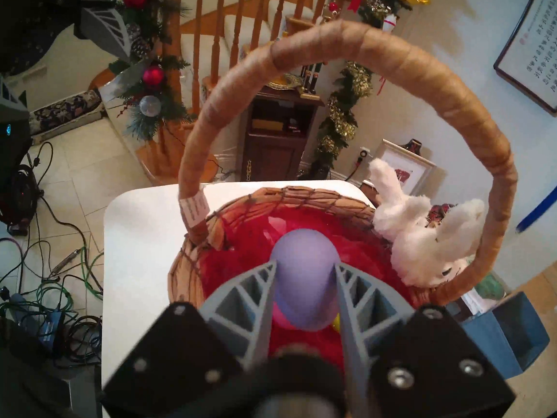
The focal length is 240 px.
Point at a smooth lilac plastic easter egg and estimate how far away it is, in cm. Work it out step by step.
Pixel: (304, 280)
Opposite edges: (301, 330), (306, 228)
Apparent size = √((306 − 301)² + (330 − 228)²) = 102 px
Real size ≈ 5.3 cm
Depth = focal length × real size / apparent size = 240 × 5.3 / 102 = 12.5 cm
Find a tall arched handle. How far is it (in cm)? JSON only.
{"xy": [385, 51], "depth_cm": 7.4}
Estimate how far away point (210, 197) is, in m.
0.38
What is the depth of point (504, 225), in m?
0.11
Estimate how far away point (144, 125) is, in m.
0.85
